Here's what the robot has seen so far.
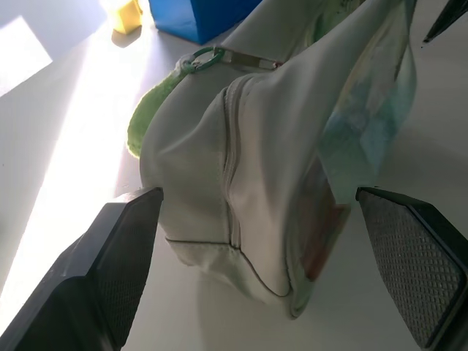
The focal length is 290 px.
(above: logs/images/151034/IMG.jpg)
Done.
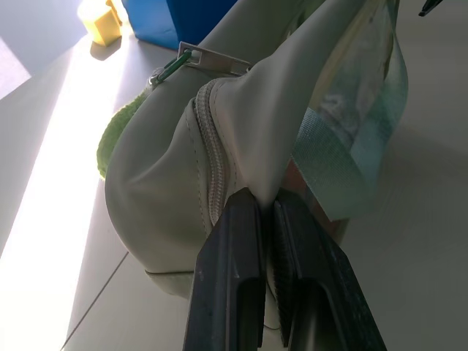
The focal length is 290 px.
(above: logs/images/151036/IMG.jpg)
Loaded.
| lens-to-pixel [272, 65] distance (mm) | 97 |
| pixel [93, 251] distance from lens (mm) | 263 |
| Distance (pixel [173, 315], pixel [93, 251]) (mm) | 103 |
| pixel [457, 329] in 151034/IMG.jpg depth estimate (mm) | 63 |
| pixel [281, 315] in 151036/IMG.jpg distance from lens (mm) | 69 |
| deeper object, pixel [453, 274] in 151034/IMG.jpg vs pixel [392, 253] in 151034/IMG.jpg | pixel [392, 253] in 151034/IMG.jpg |
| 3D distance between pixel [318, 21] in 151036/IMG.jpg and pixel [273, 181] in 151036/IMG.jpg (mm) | 60 |
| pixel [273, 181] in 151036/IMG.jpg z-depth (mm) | 85 |
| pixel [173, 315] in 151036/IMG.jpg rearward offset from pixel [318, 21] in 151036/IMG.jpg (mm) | 114 |
